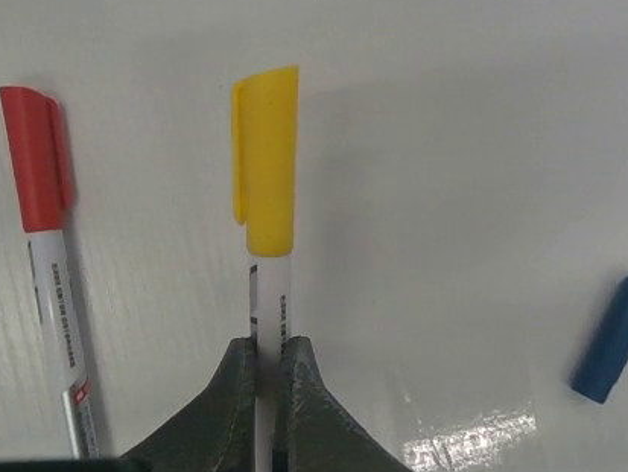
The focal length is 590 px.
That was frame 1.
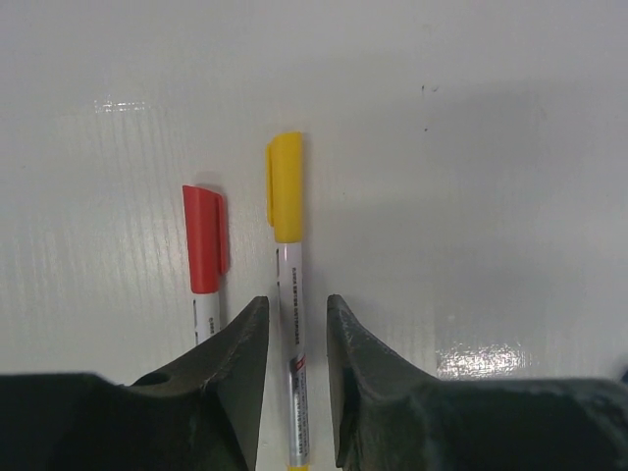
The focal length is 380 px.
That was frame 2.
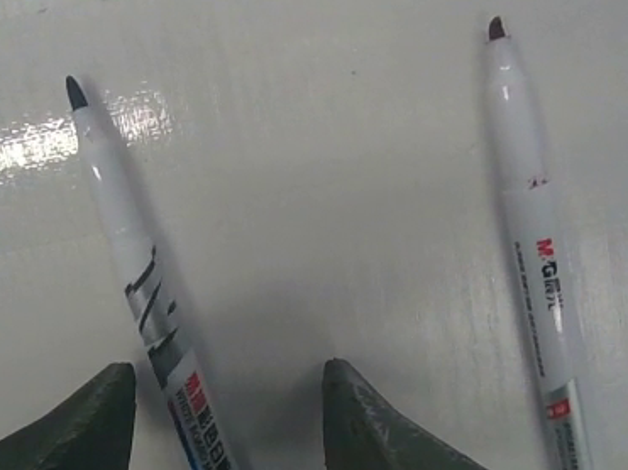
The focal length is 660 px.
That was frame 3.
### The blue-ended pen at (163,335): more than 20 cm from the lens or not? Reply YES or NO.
NO.

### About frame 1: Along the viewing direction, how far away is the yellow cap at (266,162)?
13.1 cm.

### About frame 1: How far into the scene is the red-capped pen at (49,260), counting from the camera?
16.9 cm.

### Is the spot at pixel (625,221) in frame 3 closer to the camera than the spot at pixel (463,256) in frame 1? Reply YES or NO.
YES.

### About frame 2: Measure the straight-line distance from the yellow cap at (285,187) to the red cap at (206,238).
3.7 cm.

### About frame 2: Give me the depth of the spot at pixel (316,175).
15.5 cm.

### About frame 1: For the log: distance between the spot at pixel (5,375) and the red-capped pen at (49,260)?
3.9 cm.

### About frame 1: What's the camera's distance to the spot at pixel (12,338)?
17.6 cm.

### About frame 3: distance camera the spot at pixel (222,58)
13.5 cm.

